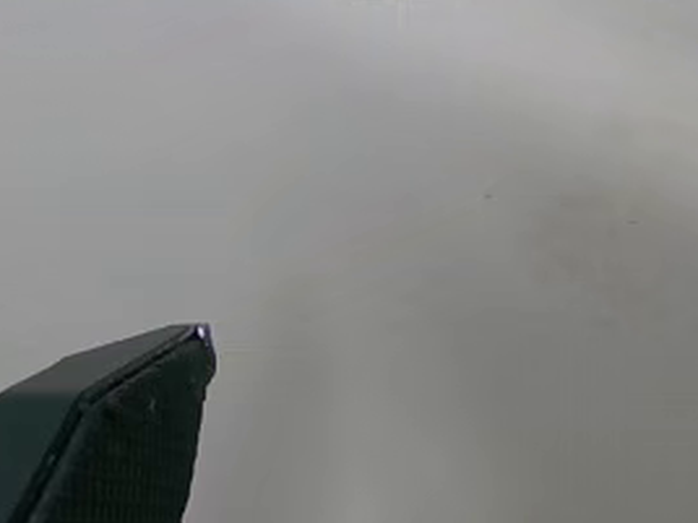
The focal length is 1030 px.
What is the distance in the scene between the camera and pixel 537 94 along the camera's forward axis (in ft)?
0.642

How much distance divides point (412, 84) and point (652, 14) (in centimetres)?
5.5

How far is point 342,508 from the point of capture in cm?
13.3

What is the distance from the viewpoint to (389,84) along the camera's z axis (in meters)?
0.203

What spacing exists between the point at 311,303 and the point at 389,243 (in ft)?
0.058

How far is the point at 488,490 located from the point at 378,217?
0.058 m

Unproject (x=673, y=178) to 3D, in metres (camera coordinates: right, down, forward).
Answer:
(0.056, -0.015, 0.175)

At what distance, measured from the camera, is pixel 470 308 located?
0.157 m

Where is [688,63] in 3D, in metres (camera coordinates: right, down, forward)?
(0.067, -0.040, 0.200)

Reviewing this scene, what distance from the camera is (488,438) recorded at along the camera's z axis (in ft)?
0.455

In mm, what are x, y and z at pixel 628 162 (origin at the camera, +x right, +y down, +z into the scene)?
(50, -18, 179)

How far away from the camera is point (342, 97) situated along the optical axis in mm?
201

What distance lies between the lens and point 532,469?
0.439 ft

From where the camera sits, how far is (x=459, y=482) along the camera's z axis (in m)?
0.134

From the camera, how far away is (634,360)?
145 mm
